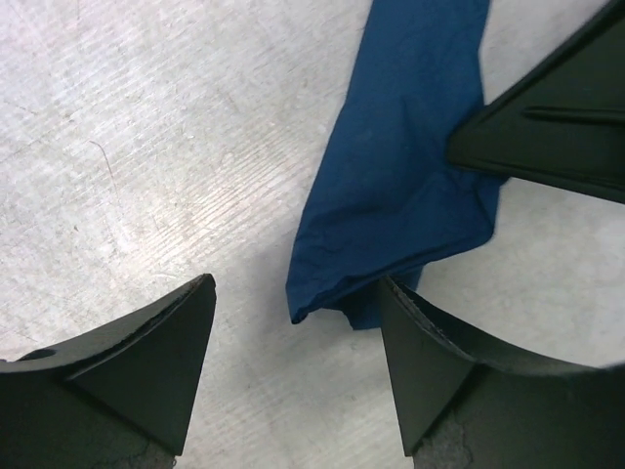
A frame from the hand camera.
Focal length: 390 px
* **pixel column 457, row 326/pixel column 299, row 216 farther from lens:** pixel column 299, row 216
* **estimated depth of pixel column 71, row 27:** 18.1cm
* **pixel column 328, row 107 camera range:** 18.4cm
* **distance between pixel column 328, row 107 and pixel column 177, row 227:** 9.4cm
